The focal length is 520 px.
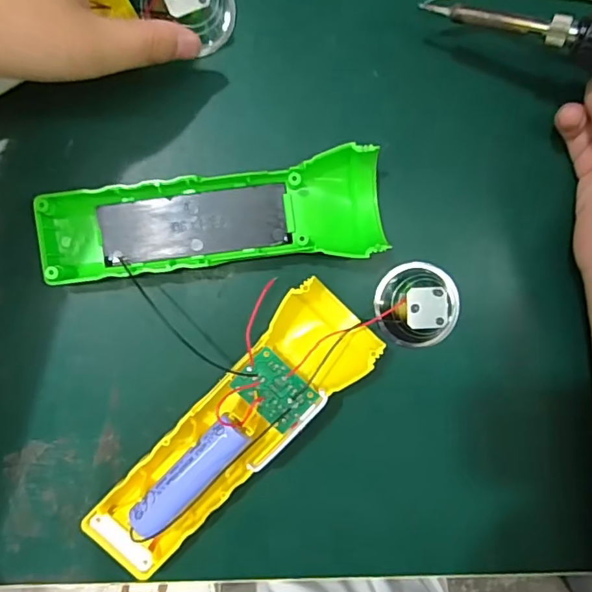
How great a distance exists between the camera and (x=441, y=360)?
0.902 feet

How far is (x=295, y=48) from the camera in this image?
0.878ft

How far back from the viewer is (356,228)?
264 mm

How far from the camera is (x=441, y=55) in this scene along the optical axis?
272 mm

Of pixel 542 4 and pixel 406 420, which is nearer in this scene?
pixel 542 4

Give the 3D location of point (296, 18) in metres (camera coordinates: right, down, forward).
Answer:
(0.000, -0.141, 0.266)

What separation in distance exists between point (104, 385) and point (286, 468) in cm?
10.2

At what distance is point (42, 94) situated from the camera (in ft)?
0.809

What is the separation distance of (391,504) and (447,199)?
163 millimetres

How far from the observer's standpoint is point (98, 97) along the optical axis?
253 millimetres

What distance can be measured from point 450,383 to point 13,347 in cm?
22.4

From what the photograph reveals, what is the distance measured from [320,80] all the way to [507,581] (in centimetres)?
108.9

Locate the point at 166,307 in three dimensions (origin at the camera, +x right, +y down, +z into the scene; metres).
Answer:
(-0.066, 0.006, 0.266)

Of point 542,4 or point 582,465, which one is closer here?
point 542,4

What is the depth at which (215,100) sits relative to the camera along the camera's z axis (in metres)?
0.264

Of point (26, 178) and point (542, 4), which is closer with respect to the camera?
point (542, 4)

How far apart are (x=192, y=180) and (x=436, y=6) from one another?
0.140m

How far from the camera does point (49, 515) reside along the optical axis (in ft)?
0.865

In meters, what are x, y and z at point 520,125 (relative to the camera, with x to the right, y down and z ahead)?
(0.118, -0.090, 0.276)

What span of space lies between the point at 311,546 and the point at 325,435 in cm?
5.7

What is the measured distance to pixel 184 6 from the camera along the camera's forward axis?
0.775 feet
